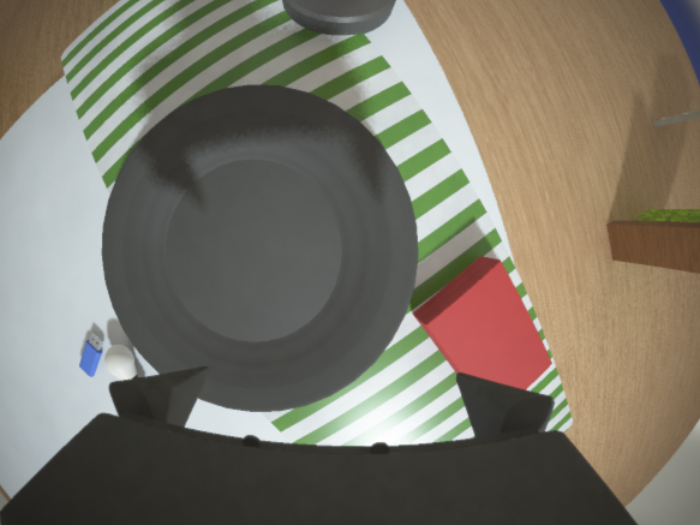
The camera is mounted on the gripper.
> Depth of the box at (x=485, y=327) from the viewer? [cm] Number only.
18.9
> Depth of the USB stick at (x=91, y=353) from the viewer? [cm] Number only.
18.2
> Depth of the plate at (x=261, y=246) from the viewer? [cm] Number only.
19.2
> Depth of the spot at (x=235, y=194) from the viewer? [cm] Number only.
18.7
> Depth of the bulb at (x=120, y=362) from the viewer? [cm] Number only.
17.4
